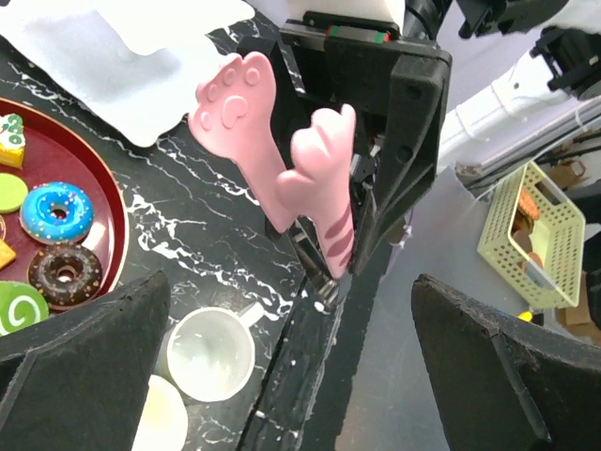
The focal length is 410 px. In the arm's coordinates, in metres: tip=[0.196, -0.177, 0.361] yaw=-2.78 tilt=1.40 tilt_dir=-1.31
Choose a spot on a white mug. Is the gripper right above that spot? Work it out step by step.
White mug: at (207, 356)
Spot straight below the gripper: (114, 384)
Gap right in the image ~ 0.077 m
Gap up in the image ~ 0.028 m
Image right, in the arm's axes = (cos(yaw), sin(yaw)) = (cos(-2.78), sin(-2.78)) = (-0.935, -0.354)
Image up, in the arm's axes = (-sin(yaw), cos(yaw)) = (0.354, -0.935)
Move = gap right * image right + gap up * image up = 0.077 * (-0.935, -0.354) + 0.028 * (0.354, -0.935) = (-0.062, -0.053) m
Target = tip + move = (0.196, -0.177) + (-0.062, -0.053) = (0.134, -0.230) m
Distance to move = sqrt((-0.062)**2 + (-0.053)**2) = 0.082 m
Lined up (within 0.02 m)? 0.082 >= 0.02, so no
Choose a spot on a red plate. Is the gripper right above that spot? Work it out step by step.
Red plate: at (63, 160)
Spot straight below the gripper: (114, 384)
Gap right in the image ~ -0.106 m
Gap up in the image ~ 0.238 m
Image right, in the arm's axes = (cos(yaw), sin(yaw)) = (cos(-2.78), sin(-2.78)) = (-0.935, -0.354)
Image up, in the arm's axes = (-sin(yaw), cos(yaw)) = (0.354, -0.935)
Move = gap right * image right + gap up * image up = -0.106 * (-0.935, -0.354) + 0.238 * (0.354, -0.935) = (0.183, -0.185) m
Target = tip + move = (0.196, -0.177) + (0.183, -0.185) = (0.379, -0.362) m
Distance to move = sqrt(0.183**2 + (-0.185)**2) = 0.260 m
Lined up (within 0.02 m)? 0.260 >= 0.02, so no
